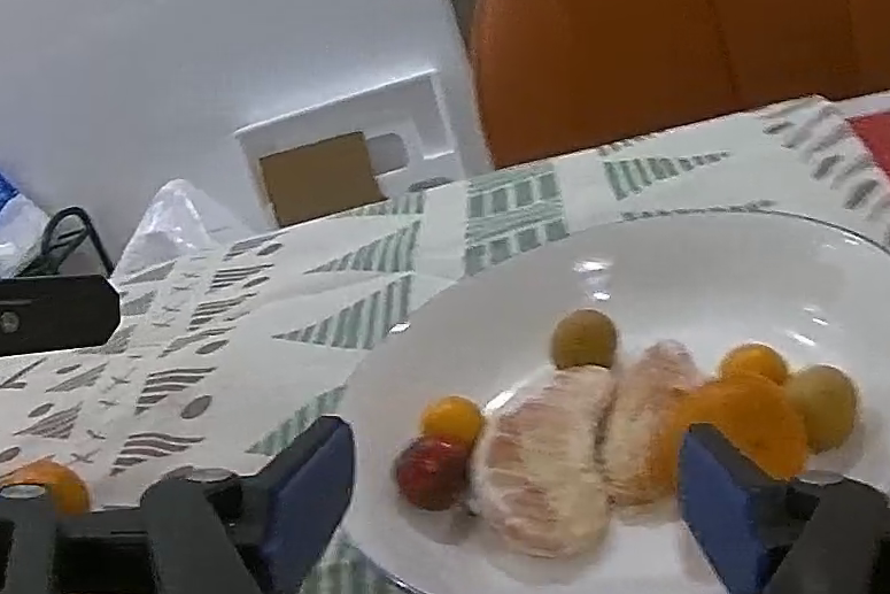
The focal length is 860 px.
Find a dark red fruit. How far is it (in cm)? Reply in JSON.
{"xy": [432, 470], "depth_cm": 26.9}
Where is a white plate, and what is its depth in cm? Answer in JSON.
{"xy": [713, 284], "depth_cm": 32.9}
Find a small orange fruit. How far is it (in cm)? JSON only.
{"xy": [451, 418], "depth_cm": 29.3}
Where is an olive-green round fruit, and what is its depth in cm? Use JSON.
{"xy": [821, 393], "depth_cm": 24.5}
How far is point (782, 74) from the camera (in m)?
0.787
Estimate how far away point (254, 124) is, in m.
1.820
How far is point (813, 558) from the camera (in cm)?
7.5
